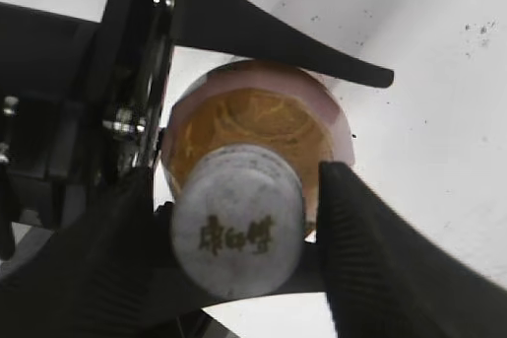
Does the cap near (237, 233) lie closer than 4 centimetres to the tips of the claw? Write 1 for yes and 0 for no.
1

